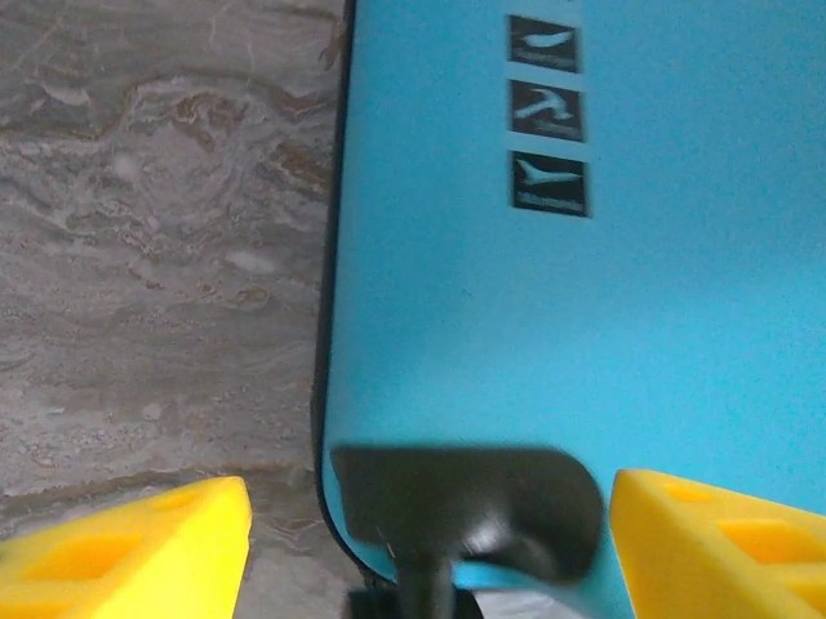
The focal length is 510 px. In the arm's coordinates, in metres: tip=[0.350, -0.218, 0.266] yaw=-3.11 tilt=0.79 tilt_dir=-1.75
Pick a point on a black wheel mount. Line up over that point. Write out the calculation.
Black wheel mount: at (465, 495)
Spot straight below the gripper: (396, 495)
Offset right in the picture ≈ 0.018 m
Offset up in the picture ≈ -0.001 m
Picture right, in the arm's axes = (cos(yaw), sin(yaw)) = (cos(-3.11), sin(-3.11)) = (-1.000, -0.032)
Picture up, in the arm's axes = (-sin(yaw), cos(yaw)) = (0.032, -1.000)
Move = offset right × picture right + offset up × picture up = 0.018 × (-1.000, -0.032) + (-0.001) × (0.032, -1.000) = (-0.018, 0.000) m
New position = tip + move = (0.350, -0.218) + (-0.018, 0.000) = (0.332, -0.218) m
Distance to move = √((-0.018)² + 0.000²) = 0.018 m
Already lined up (within 0.02 m)? 0.018 < 0.02, so yes
